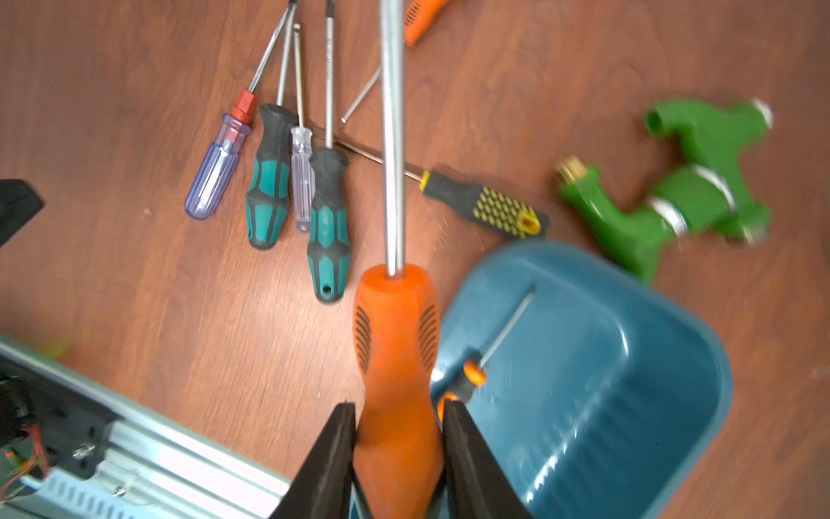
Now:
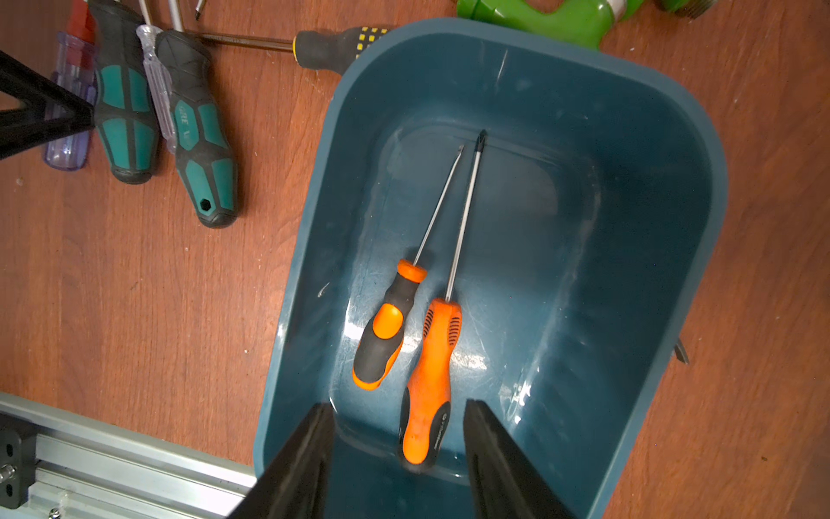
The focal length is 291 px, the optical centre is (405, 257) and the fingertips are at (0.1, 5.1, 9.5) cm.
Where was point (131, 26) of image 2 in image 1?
[289, 126]
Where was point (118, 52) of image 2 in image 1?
[276, 148]
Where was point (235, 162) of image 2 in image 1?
[350, 253]
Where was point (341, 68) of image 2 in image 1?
[459, 211]
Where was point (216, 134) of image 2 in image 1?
[344, 233]
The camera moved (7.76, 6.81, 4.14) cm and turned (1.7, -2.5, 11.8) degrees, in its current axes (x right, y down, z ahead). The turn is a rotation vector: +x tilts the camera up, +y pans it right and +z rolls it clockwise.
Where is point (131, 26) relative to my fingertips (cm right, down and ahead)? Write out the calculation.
Match in image 1: (289, 126)
Lens distortion: small
Without the rotation = (289, 126) rotated by (-1.7, 2.5, -11.8) degrees = (282, 163)
Disparity in x = 282 − 131 = 151 px
Pixels from centre = 282 − 405 = -123 px
Depth = (focal length × move right − pixels from centre × move ahead) / disparity = (291 × 7.76 − (-123) × 4.14) / 151 = (2258.16 − (-509.22)) / 151 = 2767.38 / 151 = 18.3 cm
Right of the camera ≈ -17.3 cm
Down from the camera ≈ -13.6 cm
From the fingertips = (right, down, depth) − fingertips = (-17.3, -13.6, 18.3) − (0.1, 5.1, 9.5) = (-17.4, -18.7, 8.8) cm
Is that point where the fingertips would close? no
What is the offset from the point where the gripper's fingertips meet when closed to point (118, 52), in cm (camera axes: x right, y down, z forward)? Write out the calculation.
Match in image 1: (276, 148)
Lens distortion: small
Without the rotation = (276, 148) rotated by (-1.7, 2.5, -11.8) degrees = (274, 186)
Disparity in x = 274 − 118 = 156 px
Pixels from centre = 274 − 405 = -131 px
Depth = (focal length × move right − pixels from centre × move ahead) / disparity = (291 × 7.76 − (-131) × 4.14) / 156 = (2258.16 − (-542.34)) / 156 = 2800.5 / 156 = 18.0 cm
Right of the camera ≈ -17.8 cm
Down from the camera ≈ -11.9 cm
From the fingertips = (right, down, depth) − fingertips = (-17.8, -11.9, 18.0) − (0.1, 5.1, 9.5) = (-17.9, -17.0, 8.5) cm
Is that point where the fingertips would close? no
